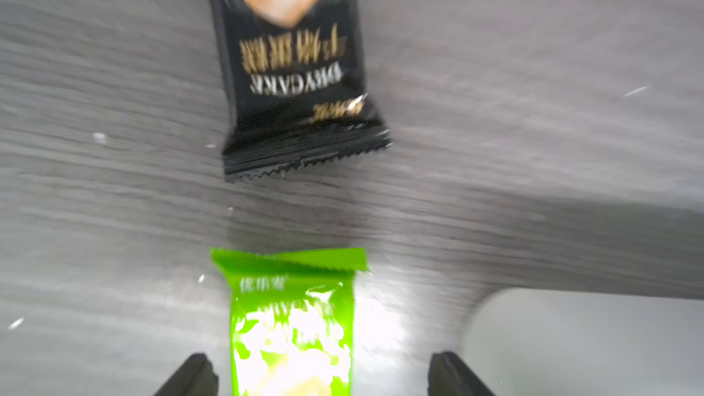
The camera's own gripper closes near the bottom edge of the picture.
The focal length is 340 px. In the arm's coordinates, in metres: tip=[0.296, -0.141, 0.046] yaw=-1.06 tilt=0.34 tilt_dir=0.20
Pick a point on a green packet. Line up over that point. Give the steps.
Green packet: at (292, 352)
Going straight down, the gripper lands at: (304, 328)
Gap right in the image ≈ -0.005 m
Gap up in the image ≈ -0.009 m
Image right, in the arm's axes = (cos(yaw), sin(yaw)) = (cos(-1.06), sin(-1.06)) = (0.489, -0.872)
Image up, in the arm's axes = (-sin(yaw), cos(yaw)) = (0.872, 0.489)
Move = gap right · image right + gap up · image up = -0.005 · (0.489, -0.872) + (-0.009) · (0.872, 0.489) = (-0.010, 0.000) m
Target = tip + move = (0.296, -0.141) + (-0.010, 0.000) = (0.286, -0.141) m
Length of the move = √((-0.010)² + 0.000²) = 0.010 m
Lined up before moving (within 0.02 m)? 0.010 < 0.02, so yes
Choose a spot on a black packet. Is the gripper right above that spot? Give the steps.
Black packet: at (290, 36)
Going straight down, the gripper lands at: (304, 328)
Gap right in the image ≈ -0.004 m
Gap up in the image ≈ 0.092 m
Image right, in the arm's axes = (cos(yaw), sin(yaw)) = (cos(-1.06), sin(-1.06)) = (0.489, -0.872)
Image up, in the arm's axes = (-sin(yaw), cos(yaw)) = (0.872, 0.489)
Move = gap right · image right + gap up · image up = -0.004 · (0.489, -0.872) + 0.092 · (0.872, 0.489) = (0.078, 0.048) m
Target = tip + move = (0.296, -0.141) + (0.078, 0.048) = (0.374, -0.093) m
Length of the move = √(0.078² + 0.048²) = 0.092 m
Lined up (within 0.02 m)? 0.092 ≥ 0.02, so no
